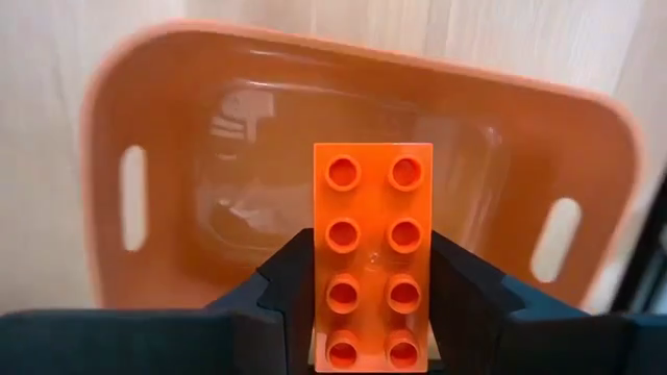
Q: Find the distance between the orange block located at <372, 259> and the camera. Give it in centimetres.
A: 9.1 centimetres
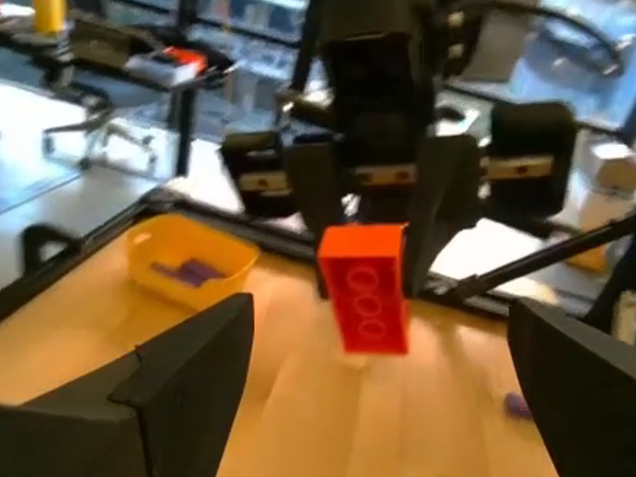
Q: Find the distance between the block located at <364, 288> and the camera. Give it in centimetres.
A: 20.4 centimetres
